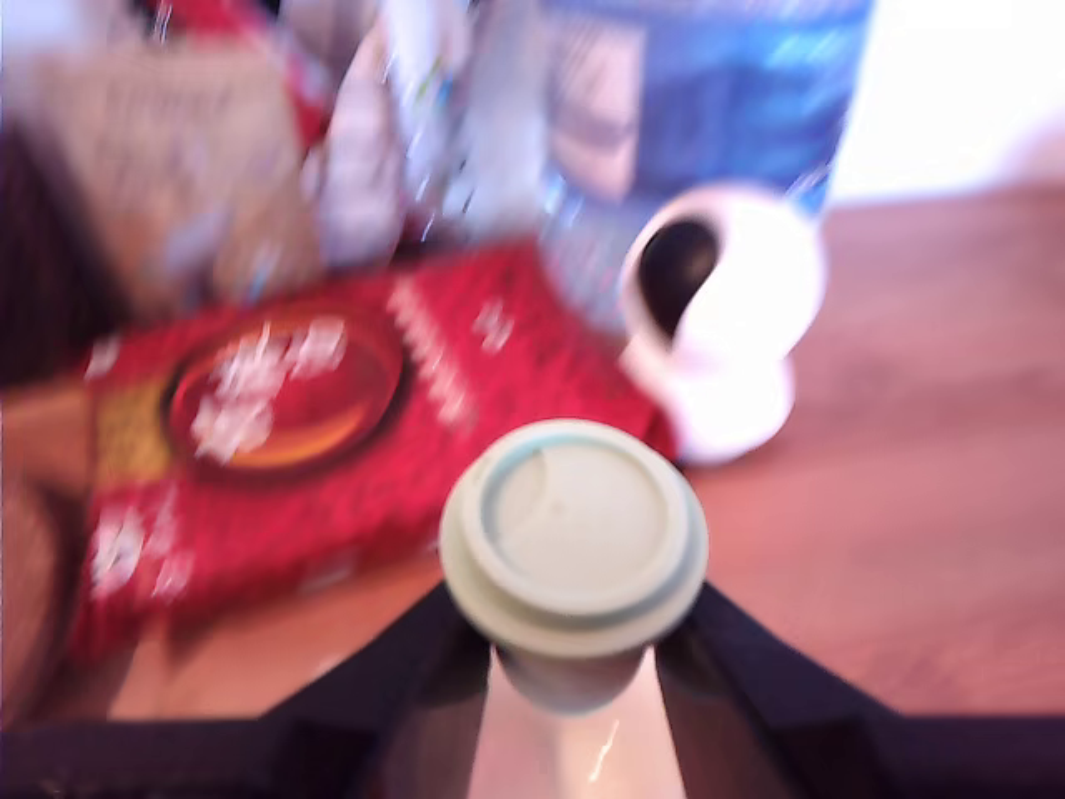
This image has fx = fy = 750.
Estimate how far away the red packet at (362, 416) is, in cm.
30.6
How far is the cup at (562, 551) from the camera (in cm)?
9.9
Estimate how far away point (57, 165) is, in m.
0.33
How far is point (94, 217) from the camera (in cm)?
34.7
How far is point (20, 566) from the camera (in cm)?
27.2
